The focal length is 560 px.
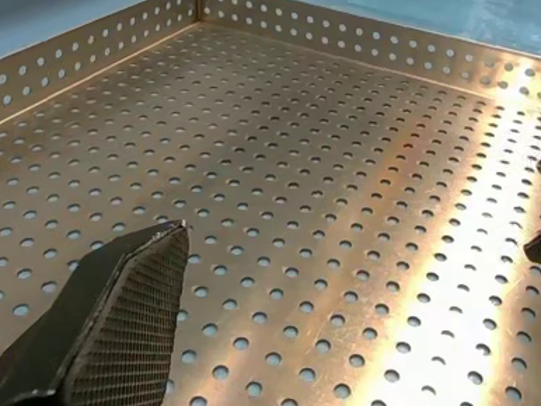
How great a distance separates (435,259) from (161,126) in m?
0.201

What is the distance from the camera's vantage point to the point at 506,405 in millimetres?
210

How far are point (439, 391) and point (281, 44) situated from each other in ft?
1.153

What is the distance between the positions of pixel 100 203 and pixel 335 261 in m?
0.133

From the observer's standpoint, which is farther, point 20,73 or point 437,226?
point 20,73

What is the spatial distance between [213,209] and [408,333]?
0.408ft

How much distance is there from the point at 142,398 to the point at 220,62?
0.398m

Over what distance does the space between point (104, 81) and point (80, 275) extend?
0.368 meters

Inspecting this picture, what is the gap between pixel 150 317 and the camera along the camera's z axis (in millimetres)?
87

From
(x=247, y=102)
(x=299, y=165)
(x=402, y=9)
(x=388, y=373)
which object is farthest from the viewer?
(x=402, y=9)

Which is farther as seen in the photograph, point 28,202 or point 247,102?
point 247,102

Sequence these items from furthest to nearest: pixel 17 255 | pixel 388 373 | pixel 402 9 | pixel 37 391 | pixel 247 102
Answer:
1. pixel 402 9
2. pixel 247 102
3. pixel 17 255
4. pixel 388 373
5. pixel 37 391

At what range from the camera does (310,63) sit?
0.454 meters

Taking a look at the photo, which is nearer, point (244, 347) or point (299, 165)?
point (244, 347)

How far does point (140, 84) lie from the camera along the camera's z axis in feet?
1.377

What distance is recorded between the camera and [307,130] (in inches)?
14.50

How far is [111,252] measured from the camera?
87mm

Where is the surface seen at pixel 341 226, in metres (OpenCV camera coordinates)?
(0.038, 0.012, 0.291)

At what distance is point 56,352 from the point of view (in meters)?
0.067

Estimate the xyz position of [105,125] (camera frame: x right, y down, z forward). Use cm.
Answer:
(-10.9, -5.2, 37.1)

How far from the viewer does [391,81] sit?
428mm

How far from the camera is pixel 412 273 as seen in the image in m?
0.263

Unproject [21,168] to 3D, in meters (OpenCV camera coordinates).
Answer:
(-0.146, -0.021, 0.333)
